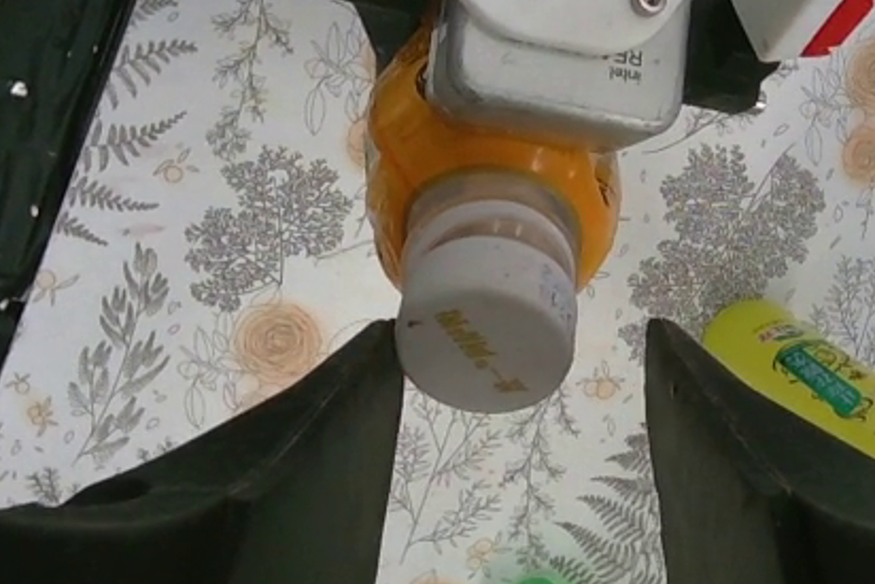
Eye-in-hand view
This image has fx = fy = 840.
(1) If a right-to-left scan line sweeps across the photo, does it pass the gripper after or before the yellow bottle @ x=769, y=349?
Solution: After
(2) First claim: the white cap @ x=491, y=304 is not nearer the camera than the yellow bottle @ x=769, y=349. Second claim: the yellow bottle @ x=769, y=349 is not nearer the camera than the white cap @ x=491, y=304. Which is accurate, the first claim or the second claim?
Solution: The second claim
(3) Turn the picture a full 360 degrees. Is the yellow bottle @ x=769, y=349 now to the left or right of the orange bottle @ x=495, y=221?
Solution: Right
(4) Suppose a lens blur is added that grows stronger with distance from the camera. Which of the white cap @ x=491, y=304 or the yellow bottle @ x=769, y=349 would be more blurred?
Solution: The yellow bottle
